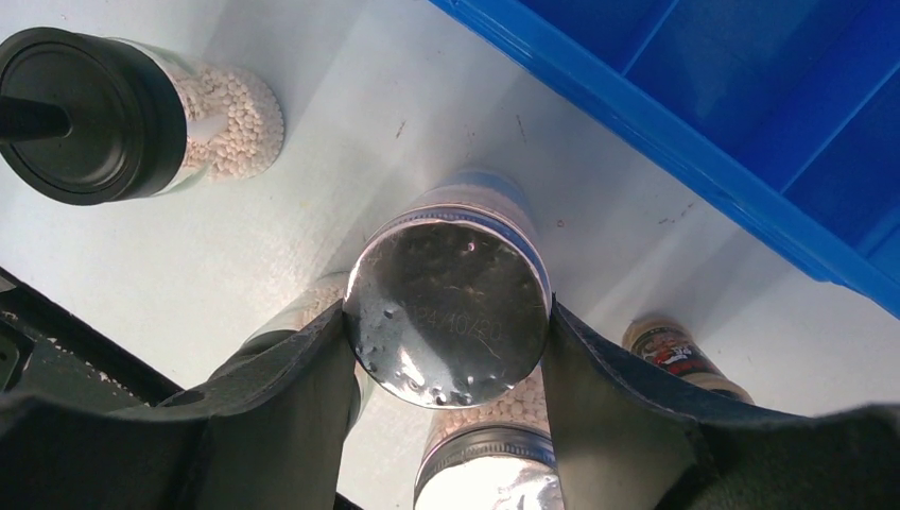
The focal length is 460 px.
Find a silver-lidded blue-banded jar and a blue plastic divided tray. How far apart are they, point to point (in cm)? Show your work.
Silver-lidded blue-banded jar: at (448, 300), depth ≈ 12.3 cm
Blue plastic divided tray: at (745, 87), depth ≈ 23.1 cm
Difference across the image ≈ 17.9 cm
Depth difference = 23.1 - 12.3 = 10.8 cm
Straight-line distance = √(difference across the image² + depth difference²) = √(17.9² + 10.8²) = 20.9 cm
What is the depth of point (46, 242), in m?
0.299
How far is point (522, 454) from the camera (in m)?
0.135
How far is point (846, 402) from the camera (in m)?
0.272
